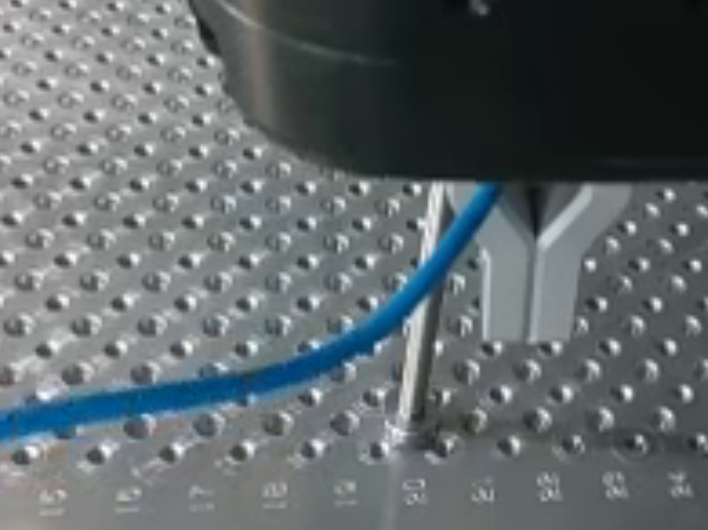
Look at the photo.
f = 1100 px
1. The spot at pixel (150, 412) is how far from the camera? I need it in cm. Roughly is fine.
Looks like 33cm.
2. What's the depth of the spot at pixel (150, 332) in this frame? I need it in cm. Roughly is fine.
That's 36cm.
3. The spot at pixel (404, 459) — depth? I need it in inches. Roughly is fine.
About 13in from the camera.
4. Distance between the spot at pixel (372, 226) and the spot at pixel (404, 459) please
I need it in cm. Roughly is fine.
Just about 10cm.
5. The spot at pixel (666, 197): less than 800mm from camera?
yes
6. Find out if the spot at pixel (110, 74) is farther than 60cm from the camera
no
